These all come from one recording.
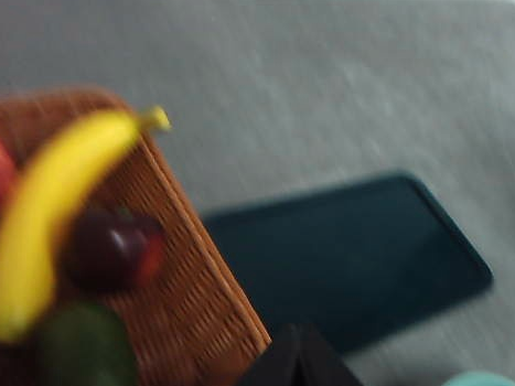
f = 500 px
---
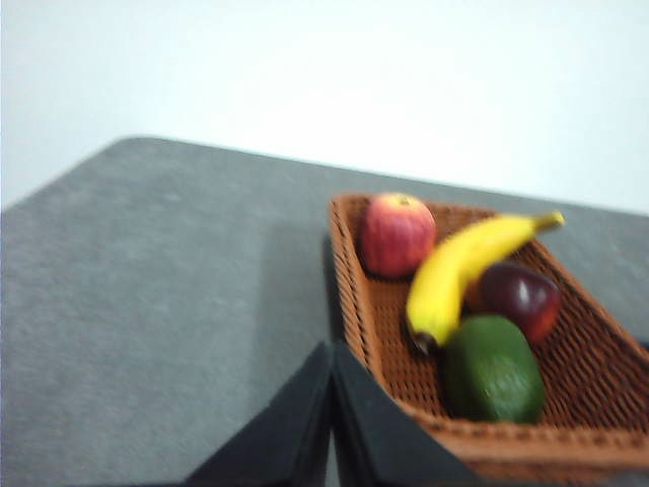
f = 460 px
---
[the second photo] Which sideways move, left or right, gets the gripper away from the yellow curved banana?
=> left
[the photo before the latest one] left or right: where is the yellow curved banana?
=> left
